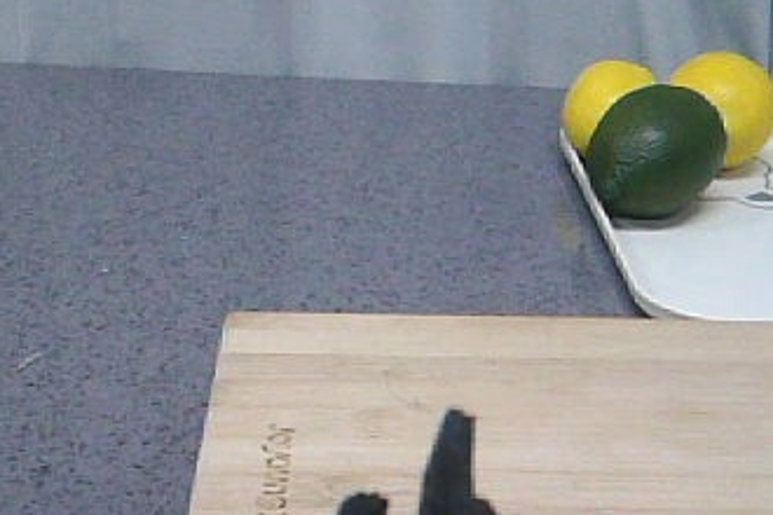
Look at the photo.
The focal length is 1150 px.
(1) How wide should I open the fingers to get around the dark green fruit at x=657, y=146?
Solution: approximately 70 millimetres
